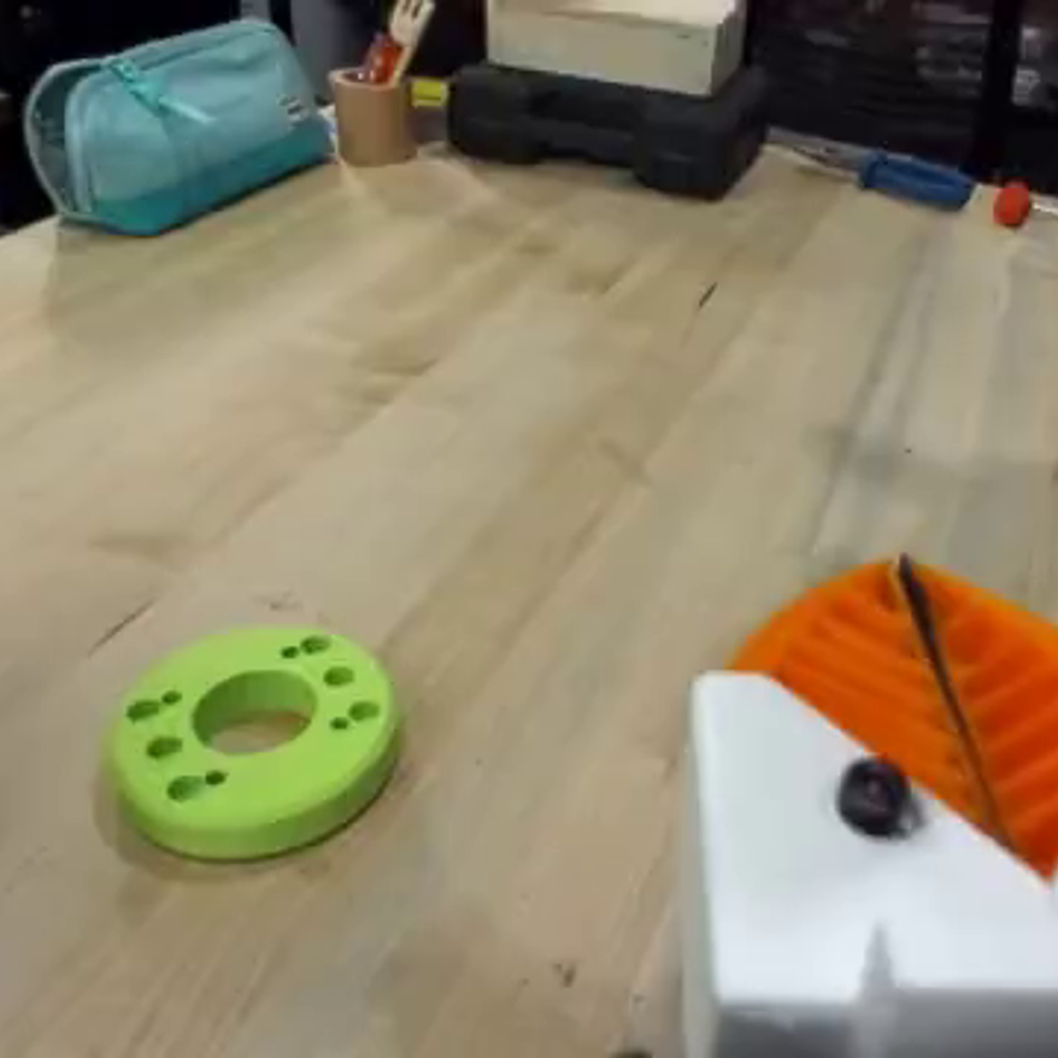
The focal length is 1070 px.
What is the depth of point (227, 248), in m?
0.674
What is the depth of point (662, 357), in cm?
59.6
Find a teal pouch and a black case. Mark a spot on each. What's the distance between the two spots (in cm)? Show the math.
Teal pouch: pixel (168, 124), depth ≈ 67.7 cm
Black case: pixel (606, 110), depth ≈ 81.8 cm
Gap in the image plane ≈ 28.0 cm
Depth gap = 81.8 - 67.7 = 14.1 cm
Total distance = sqrt(gap in the image plane^2 + depth gap^2) = sqrt(28.0^2 + 14.1^2) = 31.3 cm
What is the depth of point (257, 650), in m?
0.362
